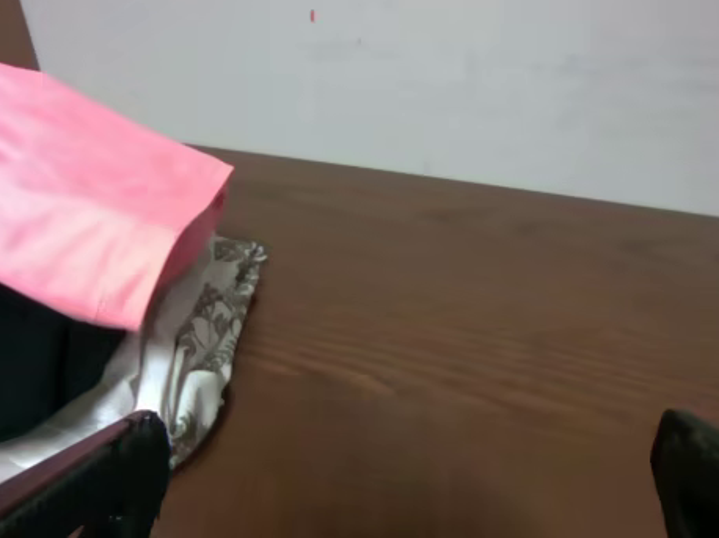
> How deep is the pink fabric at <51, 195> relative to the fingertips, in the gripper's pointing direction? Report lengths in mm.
~142 mm.
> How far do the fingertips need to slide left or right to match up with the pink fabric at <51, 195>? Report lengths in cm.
15.5 cm left.
